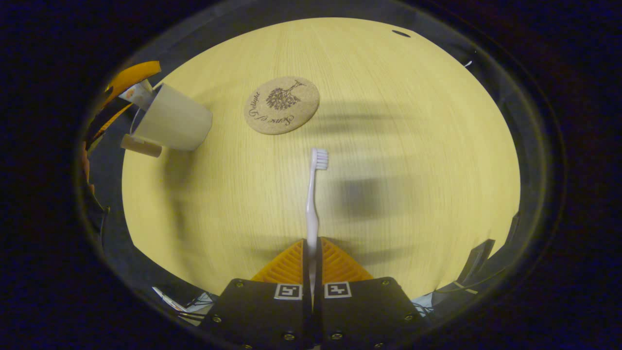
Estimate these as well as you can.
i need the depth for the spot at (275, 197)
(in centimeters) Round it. Around 16 centimeters.
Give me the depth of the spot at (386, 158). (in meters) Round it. The spot at (386, 158) sits about 0.14 meters away.
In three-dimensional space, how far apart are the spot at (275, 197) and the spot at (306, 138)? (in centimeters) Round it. Approximately 8 centimeters.
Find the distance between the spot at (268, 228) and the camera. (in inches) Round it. Estimated at 6 inches.
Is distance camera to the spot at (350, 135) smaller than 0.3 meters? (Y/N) Y
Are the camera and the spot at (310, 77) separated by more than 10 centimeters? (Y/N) Y
